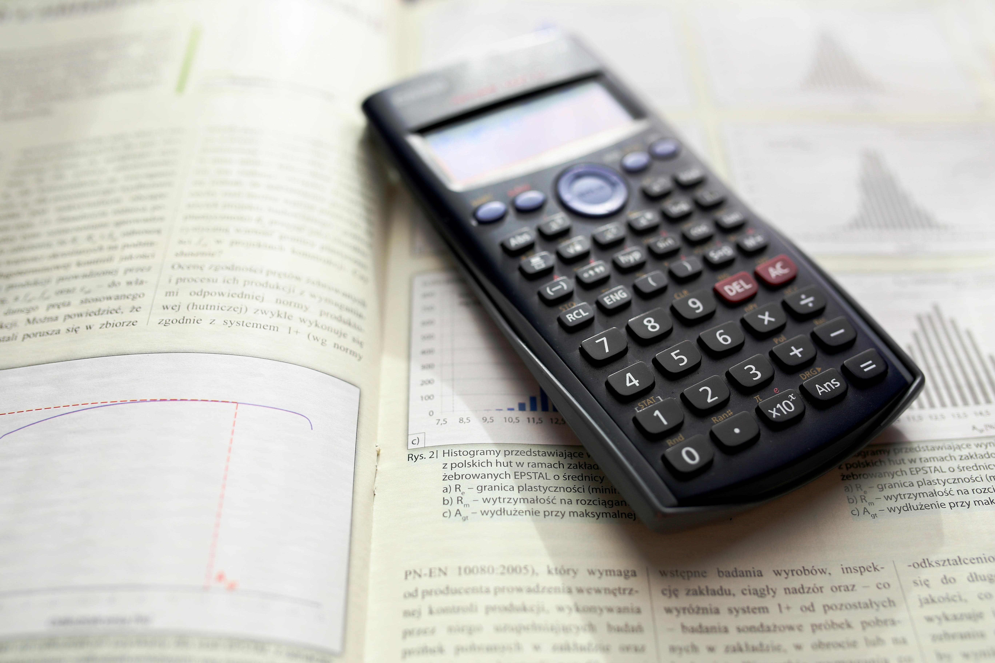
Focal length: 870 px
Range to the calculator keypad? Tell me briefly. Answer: The calculator keypad sits about 22.9 cm away.
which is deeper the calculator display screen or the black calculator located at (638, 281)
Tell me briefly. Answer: That's the calculator display screen.
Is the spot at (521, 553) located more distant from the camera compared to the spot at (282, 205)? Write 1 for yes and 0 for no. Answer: 0
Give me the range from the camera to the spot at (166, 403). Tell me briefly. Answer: Roughly 21.9 cm from the viewpoint.
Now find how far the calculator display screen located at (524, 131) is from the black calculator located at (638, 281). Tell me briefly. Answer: It's about 7.2 cm.
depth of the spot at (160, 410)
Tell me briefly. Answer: 21.8 cm or so.
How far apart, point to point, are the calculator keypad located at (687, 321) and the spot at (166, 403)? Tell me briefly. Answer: I'd say 13.5 cm.
